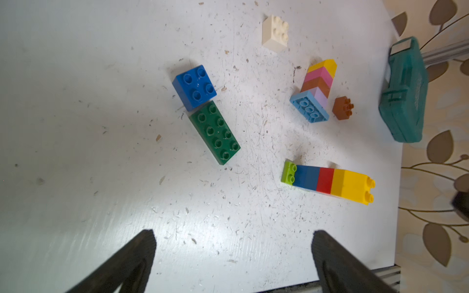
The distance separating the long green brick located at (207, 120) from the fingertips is 116 mm.
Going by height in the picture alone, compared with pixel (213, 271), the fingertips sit higher.
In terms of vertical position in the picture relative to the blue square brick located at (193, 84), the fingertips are further down.
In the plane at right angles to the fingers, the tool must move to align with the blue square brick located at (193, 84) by 40 mm left and 66 mm up.
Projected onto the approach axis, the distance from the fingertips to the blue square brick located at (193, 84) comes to 107 mm.
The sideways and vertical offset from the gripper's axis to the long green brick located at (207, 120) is 28 mm left and 31 mm up.
